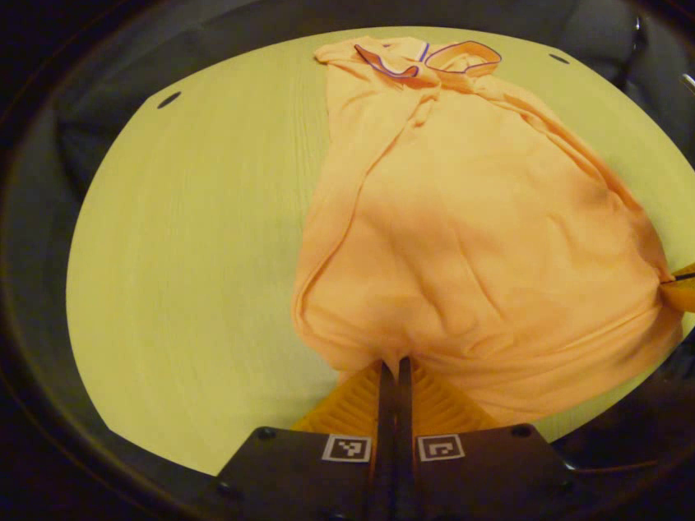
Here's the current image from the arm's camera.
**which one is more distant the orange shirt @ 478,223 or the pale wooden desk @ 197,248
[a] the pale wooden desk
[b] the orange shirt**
a

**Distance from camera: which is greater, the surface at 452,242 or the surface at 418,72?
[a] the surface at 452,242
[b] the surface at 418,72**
b

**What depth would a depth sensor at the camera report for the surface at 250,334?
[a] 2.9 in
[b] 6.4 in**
b

